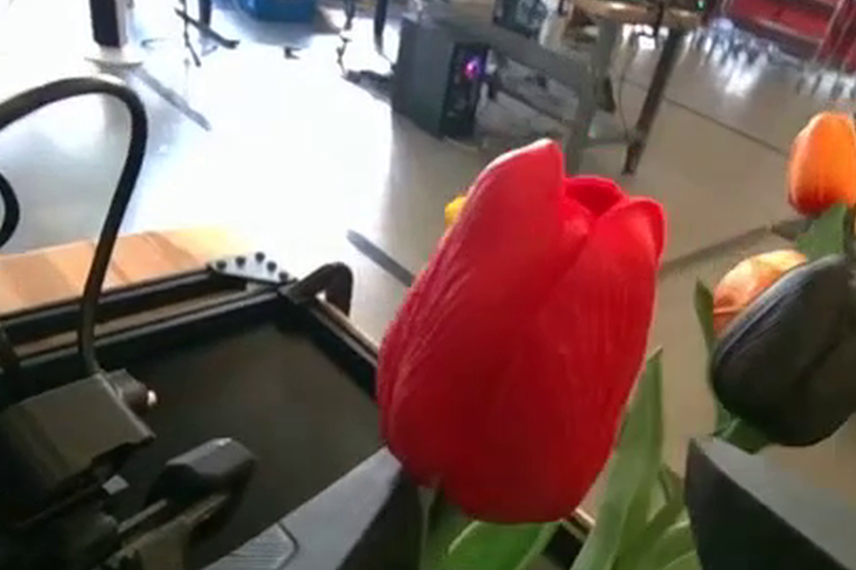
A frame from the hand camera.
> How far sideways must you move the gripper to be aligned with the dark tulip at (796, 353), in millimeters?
52 mm right
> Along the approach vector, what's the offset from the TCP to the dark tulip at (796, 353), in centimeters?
~4.3 cm
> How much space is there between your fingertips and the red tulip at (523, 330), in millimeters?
~30 mm
